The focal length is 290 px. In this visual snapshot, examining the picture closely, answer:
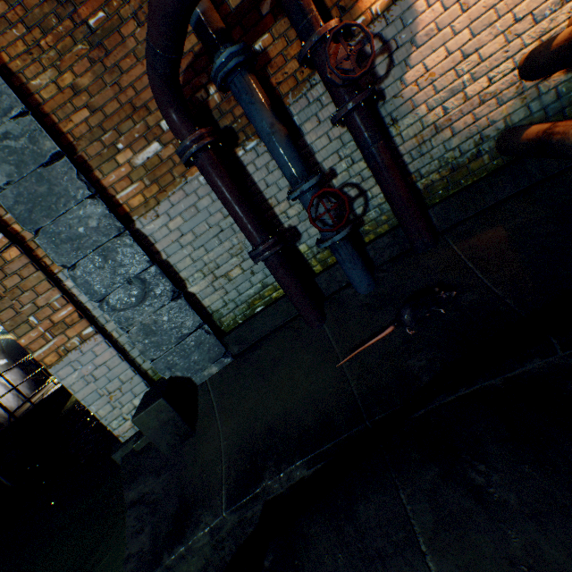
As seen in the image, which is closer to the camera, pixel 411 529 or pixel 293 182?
pixel 411 529

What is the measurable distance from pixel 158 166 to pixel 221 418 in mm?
2419

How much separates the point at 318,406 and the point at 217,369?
1277 millimetres

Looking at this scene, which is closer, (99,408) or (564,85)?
(564,85)

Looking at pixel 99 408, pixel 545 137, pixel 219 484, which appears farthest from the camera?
pixel 99 408

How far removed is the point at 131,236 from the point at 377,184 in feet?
7.69

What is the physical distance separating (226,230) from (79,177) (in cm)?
132

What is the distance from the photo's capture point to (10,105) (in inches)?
90.7

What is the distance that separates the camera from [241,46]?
6.90 feet

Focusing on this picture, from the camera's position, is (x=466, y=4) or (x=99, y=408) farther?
(x=99, y=408)

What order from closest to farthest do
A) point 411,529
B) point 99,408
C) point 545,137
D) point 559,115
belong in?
1. point 411,529
2. point 545,137
3. point 559,115
4. point 99,408

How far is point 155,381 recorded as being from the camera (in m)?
3.08

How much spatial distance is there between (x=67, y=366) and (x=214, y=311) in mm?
1554

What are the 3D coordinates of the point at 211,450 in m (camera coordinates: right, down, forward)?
(-0.63, 1.39, 2.41)

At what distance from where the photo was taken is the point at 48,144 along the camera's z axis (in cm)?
239

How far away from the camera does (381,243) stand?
279 centimetres

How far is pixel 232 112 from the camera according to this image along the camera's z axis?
2.58 metres

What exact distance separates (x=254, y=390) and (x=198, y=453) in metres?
0.68

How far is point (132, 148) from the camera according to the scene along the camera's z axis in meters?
2.64

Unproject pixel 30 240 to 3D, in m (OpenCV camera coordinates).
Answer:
(-2.37, -0.42, 2.65)

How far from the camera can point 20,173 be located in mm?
2396

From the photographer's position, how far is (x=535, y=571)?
993 millimetres

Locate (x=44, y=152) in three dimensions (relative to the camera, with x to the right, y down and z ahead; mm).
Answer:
(-2029, -1121, 2400)
